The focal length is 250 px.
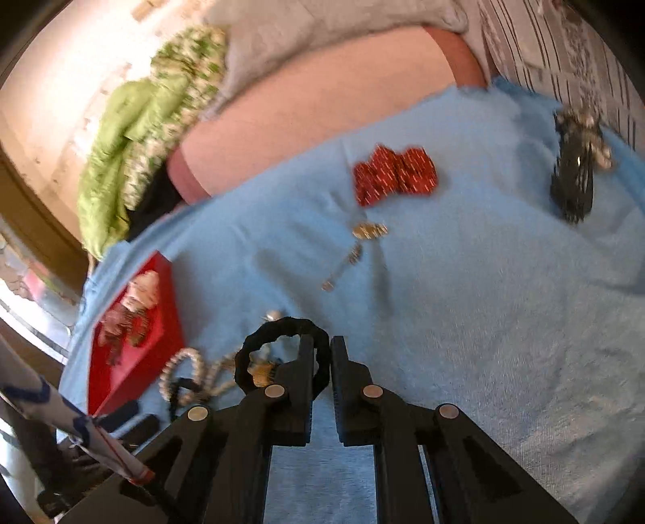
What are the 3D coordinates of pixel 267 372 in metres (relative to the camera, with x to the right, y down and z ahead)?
(-0.039, 0.072, 0.178)

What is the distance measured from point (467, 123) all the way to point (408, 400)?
36.7cm

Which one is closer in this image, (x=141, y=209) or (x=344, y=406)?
(x=344, y=406)

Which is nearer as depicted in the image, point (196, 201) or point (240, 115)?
point (240, 115)

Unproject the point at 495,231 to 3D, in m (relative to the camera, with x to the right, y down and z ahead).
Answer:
(0.142, -0.038, 0.159)

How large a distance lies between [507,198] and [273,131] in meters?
0.445

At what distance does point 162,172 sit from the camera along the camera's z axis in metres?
0.526

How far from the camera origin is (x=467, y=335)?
132 mm

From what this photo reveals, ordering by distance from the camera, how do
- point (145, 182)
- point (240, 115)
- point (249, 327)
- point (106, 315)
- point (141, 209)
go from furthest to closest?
point (141, 209)
point (145, 182)
point (240, 115)
point (106, 315)
point (249, 327)

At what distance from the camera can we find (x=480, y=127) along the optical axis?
0.795 ft

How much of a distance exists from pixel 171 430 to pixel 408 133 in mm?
414

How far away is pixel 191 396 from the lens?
0.641ft

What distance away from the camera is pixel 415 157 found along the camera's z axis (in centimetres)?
21.3

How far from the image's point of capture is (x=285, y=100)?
40.4cm

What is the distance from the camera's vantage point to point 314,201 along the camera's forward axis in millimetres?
299

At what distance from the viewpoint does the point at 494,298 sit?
134 millimetres

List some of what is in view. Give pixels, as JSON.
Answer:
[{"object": "black scrunchie-like ring", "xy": [282, 347]}, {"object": "dark hair clip", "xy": [573, 173]}]

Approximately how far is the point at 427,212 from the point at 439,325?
11.0 cm
